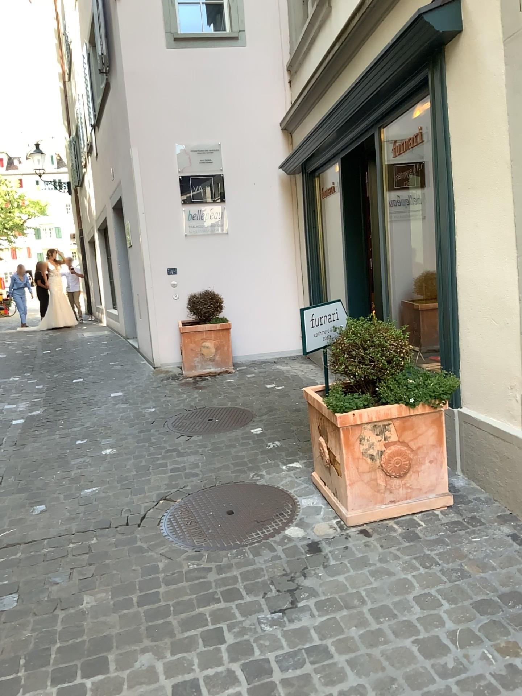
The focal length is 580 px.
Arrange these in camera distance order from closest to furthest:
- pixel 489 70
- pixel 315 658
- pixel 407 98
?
pixel 315 658
pixel 489 70
pixel 407 98

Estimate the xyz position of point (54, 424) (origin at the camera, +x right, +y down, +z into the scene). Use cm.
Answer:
(-172, 65, 481)

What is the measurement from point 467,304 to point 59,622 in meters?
2.37

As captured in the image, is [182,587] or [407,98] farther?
[407,98]

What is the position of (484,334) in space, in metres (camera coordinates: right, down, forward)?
(1.12, -0.06, 2.93)

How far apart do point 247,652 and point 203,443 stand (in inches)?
84.1

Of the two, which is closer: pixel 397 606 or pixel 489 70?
pixel 397 606

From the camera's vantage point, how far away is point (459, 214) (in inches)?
116

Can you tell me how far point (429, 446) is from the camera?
281cm

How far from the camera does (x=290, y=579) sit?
7.88 feet

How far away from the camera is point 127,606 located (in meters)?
2.32

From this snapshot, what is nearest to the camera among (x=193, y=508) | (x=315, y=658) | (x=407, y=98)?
(x=315, y=658)

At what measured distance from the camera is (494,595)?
7.14ft

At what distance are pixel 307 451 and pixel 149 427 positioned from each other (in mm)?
1394

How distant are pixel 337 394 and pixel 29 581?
165cm

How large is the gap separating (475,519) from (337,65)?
3.63 m

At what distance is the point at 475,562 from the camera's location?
7.81 ft

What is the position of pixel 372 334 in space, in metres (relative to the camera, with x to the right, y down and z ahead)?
(0.54, -0.06, 2.84)

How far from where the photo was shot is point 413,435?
109 inches

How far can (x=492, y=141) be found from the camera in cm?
261

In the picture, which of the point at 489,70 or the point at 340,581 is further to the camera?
the point at 489,70

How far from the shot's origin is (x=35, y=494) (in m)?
3.45

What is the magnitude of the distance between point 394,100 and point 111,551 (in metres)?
2.99
